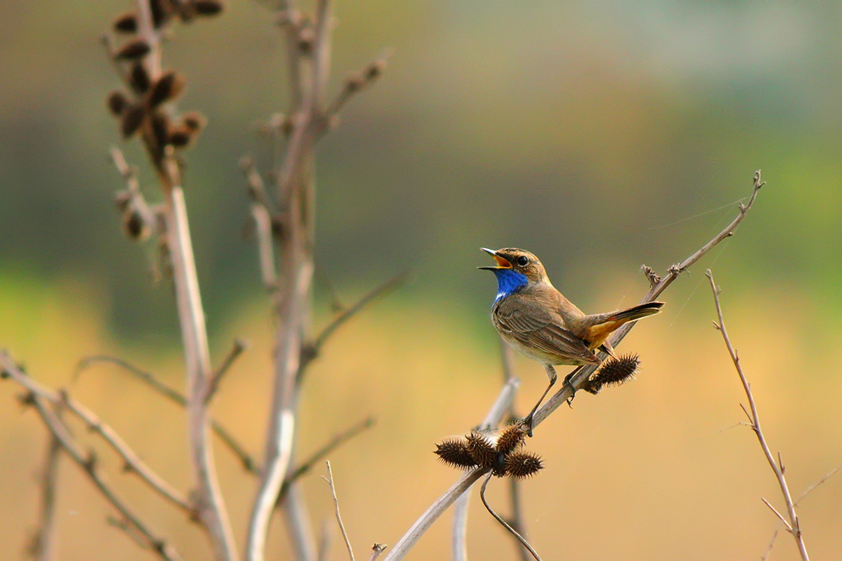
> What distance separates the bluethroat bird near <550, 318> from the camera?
About 71.5 centimetres from the camera.
